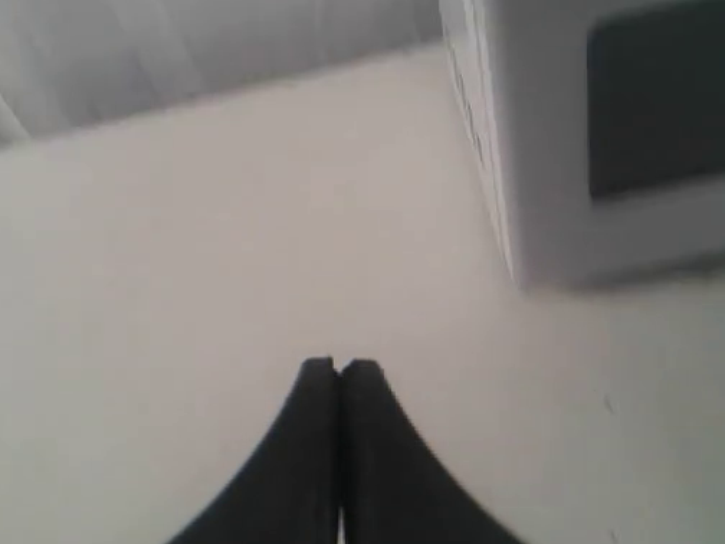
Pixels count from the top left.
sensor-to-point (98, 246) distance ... 674 mm
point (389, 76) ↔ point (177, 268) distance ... 333 mm
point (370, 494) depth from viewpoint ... 79 mm
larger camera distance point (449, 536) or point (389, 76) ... point (389, 76)
